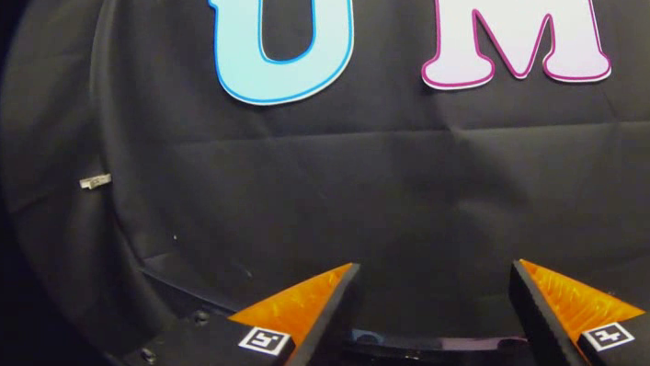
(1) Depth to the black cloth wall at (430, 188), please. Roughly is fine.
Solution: Maybe 48 cm.
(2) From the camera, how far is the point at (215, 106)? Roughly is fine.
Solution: Looks like 56 cm.
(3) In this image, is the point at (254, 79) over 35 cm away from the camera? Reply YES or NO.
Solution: YES
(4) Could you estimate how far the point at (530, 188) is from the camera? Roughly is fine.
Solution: That's 42 cm.
